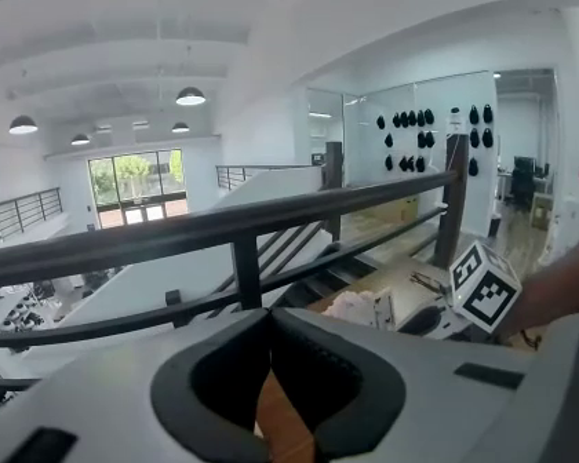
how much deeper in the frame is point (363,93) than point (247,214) 3.22 m.
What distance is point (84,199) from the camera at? 4.70 m.
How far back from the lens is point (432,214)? 1.14 m.
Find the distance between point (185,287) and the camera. 2.02 m.
